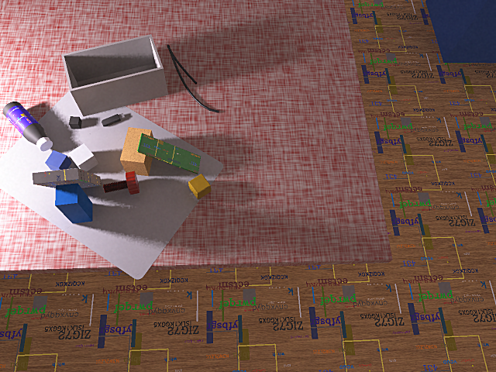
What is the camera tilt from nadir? 25 deg
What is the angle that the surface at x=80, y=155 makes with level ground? 0 deg
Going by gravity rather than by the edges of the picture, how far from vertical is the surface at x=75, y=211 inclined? 0 deg
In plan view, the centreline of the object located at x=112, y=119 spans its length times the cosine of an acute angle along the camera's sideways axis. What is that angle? 29 deg
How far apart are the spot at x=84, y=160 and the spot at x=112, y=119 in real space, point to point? 13 cm
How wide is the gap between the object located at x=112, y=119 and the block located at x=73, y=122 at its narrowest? 5 cm
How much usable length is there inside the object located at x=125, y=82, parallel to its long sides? 19 cm
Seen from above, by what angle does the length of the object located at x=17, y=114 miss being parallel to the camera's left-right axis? 45 deg
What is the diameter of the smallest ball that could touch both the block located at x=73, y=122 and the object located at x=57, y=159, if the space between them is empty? 8 cm
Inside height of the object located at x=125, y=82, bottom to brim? 9 cm
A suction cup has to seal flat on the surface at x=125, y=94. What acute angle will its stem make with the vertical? 90 deg
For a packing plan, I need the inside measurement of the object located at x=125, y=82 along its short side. 9 cm
